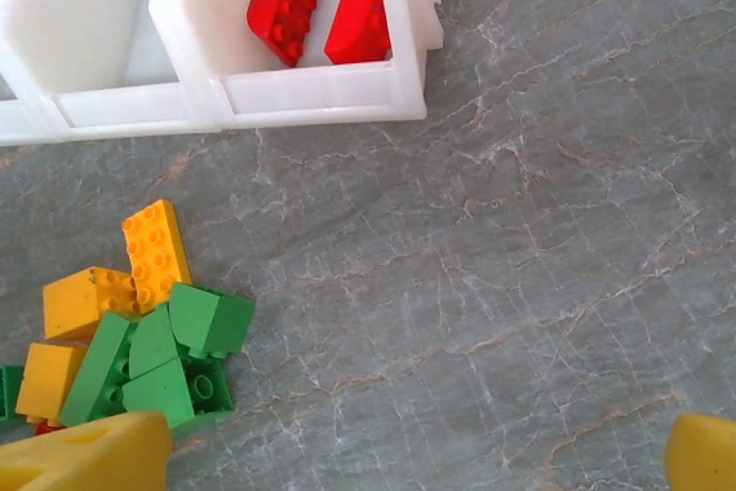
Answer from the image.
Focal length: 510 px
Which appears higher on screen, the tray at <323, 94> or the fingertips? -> The tray at <323, 94>
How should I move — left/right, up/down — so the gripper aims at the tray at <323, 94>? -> 0.048 meters left and 0.031 meters up
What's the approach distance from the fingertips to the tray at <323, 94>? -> Around 0.192 meters
